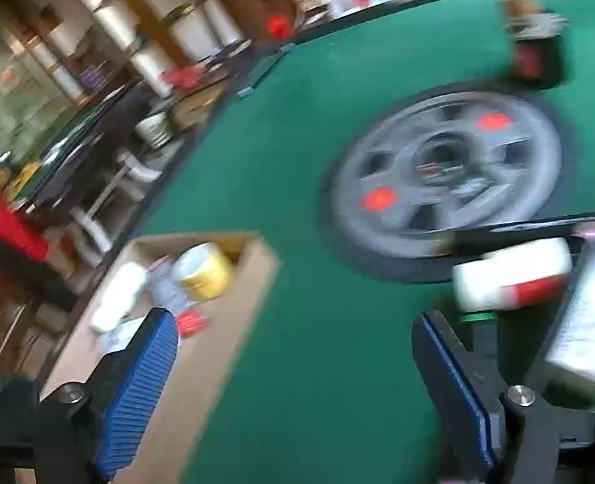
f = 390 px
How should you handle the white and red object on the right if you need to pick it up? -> Open your jaws wide, close them gently around its sides, and avoid knocking the dark items beside it.
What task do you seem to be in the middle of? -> Sorting small items on a table
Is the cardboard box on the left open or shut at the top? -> Open
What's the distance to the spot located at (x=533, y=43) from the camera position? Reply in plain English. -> That's 25.9 centimeters.
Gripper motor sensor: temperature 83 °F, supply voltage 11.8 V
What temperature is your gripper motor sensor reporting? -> My gripper motor sensor is reporting 83 °F.
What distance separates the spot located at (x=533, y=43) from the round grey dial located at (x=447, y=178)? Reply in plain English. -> approx 14.7 centimeters
